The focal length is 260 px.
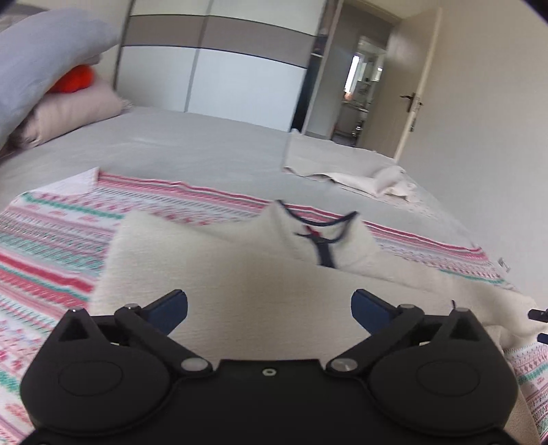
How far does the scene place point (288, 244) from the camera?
39.5cm

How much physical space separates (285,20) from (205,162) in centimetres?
169.8

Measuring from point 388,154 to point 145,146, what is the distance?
1955 millimetres

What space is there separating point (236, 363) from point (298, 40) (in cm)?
215.5

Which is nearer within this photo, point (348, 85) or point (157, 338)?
point (157, 338)

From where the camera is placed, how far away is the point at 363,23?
8.106 ft

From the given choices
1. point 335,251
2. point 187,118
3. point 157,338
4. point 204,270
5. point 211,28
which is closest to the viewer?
point 157,338

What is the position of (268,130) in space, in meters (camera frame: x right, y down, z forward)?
(-0.001, -0.509, 1.206)

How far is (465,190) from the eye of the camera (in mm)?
1243

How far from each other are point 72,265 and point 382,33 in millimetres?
4010

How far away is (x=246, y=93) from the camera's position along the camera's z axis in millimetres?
1802

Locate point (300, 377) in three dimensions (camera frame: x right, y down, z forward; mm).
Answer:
(8, 36, 57)

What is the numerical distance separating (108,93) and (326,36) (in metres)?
1.660

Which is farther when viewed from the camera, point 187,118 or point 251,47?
point 251,47

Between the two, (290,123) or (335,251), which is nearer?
(335,251)

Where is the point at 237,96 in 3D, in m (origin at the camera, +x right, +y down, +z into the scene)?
(-0.250, -1.081, 1.816)

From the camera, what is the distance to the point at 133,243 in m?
0.270

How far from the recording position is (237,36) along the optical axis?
154.2cm

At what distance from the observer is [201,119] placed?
109.7 cm

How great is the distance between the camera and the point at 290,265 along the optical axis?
0.304 metres

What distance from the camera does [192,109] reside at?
1.865 m

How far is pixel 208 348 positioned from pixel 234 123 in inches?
46.46

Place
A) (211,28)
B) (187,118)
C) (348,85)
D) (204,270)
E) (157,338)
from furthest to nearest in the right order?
(348,85) → (211,28) → (187,118) → (204,270) → (157,338)
